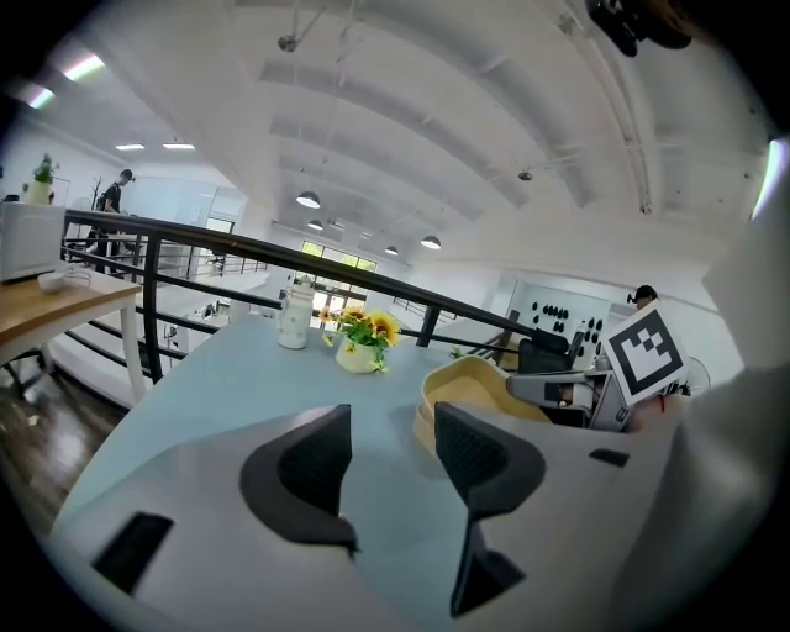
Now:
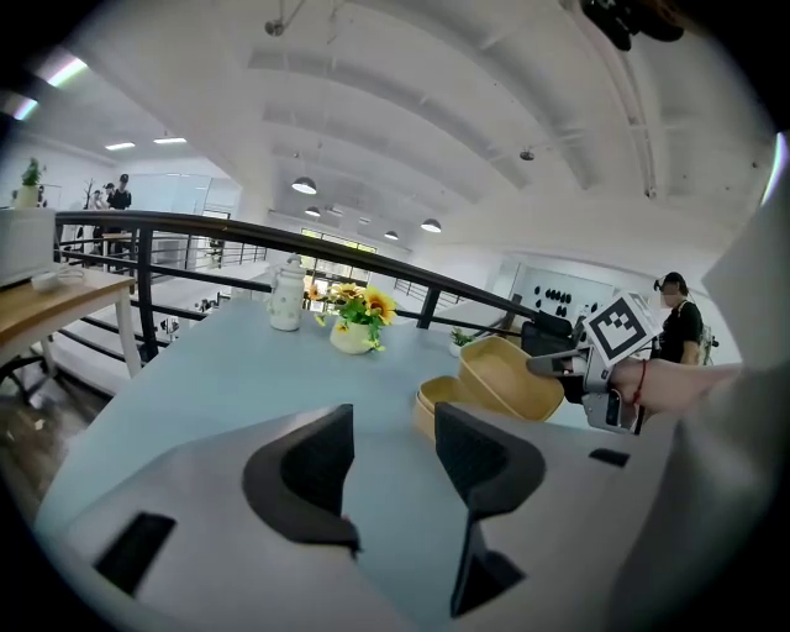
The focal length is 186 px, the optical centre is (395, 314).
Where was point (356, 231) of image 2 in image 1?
[357, 245]
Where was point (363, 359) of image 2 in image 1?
[368, 379]
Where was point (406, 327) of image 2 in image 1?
[408, 347]
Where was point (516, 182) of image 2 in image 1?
[514, 200]
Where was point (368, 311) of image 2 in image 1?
[374, 334]
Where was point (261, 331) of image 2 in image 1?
[270, 349]
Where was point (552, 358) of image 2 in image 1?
[546, 382]
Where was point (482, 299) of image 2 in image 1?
[479, 317]
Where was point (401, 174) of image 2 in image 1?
[403, 192]
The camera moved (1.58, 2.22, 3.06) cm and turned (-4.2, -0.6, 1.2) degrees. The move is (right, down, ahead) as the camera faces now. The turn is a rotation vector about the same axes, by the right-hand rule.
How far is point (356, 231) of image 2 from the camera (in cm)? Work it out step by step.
In image 1: (357, 245)
Lens distortion: small
Without the rotation = (357, 245) rotated by (4.2, 0.6, -1.2) degrees = (356, 230)
Shift in y = 230 - 231 = -1 px, too small to triangulate
Depth ≈ 607.0 cm
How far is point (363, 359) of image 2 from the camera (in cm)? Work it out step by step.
In image 1: (368, 379)
Lens distortion: small
Without the rotation = (368, 379) rotated by (4.2, 0.6, -1.2) degrees = (372, 364)
Shift in x = 372 - 363 = 9 px, too small to triangulate
Depth ≈ 43.7 cm
